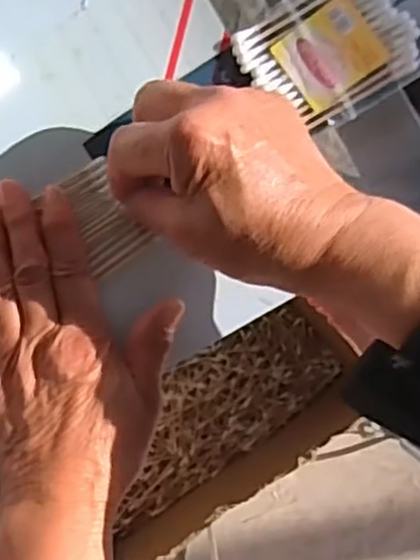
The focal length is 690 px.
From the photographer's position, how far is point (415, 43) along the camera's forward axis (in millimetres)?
368

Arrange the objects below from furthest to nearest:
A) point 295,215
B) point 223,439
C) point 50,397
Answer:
point 223,439 → point 50,397 → point 295,215

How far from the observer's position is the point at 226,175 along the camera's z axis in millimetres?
287

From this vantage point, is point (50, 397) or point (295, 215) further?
point (50, 397)

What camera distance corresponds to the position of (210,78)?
0.366m

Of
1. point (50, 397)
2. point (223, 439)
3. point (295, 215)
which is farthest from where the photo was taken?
point (223, 439)

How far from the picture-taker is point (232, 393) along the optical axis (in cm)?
79.1

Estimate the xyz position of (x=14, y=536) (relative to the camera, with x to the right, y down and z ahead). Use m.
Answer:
(-0.089, 0.117, 0.297)

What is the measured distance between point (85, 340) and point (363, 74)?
0.188 meters

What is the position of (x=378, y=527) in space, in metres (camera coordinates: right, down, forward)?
(0.188, 0.286, 0.813)

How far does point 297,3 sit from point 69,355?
0.206 m

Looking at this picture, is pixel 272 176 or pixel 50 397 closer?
pixel 272 176

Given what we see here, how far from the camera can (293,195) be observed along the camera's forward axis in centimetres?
29.6

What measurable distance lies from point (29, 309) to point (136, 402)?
71 millimetres

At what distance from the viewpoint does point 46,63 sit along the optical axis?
1.184 ft

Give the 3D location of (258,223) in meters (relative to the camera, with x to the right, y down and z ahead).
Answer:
(0.018, -0.022, 0.291)

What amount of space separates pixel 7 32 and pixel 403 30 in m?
0.196

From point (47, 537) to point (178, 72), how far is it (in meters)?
0.238

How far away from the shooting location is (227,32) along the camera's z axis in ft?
1.201

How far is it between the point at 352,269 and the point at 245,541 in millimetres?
616

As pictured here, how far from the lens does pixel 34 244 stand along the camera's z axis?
34.5 cm

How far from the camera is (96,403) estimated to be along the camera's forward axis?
1.060 feet
